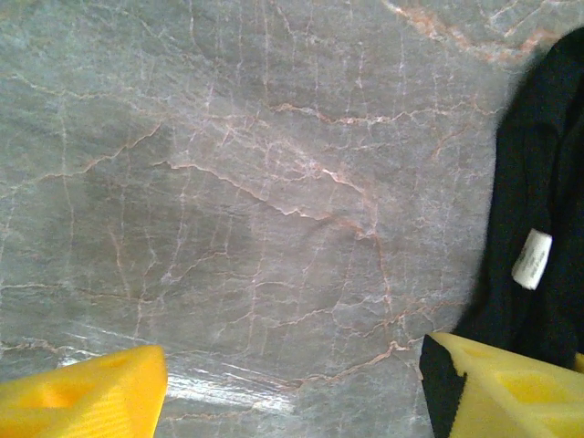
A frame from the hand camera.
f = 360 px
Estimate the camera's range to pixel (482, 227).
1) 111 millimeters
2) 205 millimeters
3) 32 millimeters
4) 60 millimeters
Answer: 2
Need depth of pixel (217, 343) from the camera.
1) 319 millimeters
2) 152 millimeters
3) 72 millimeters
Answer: 2
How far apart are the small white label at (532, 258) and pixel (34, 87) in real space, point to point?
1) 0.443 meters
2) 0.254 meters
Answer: 2
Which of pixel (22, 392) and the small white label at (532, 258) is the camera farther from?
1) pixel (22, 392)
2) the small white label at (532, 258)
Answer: 2
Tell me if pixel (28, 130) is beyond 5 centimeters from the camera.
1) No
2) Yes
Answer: 2
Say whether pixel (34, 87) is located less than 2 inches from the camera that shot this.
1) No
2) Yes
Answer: 1
